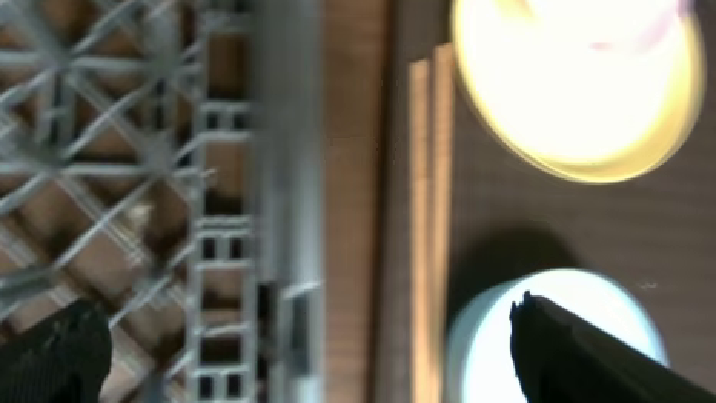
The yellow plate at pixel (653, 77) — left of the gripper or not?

no

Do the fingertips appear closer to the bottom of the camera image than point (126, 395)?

no

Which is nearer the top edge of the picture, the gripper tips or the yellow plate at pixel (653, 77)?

the yellow plate at pixel (653, 77)

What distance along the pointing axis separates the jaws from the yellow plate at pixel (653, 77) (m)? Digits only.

0.267

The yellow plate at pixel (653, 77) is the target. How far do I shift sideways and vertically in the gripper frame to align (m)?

right by 0.245 and down by 0.038

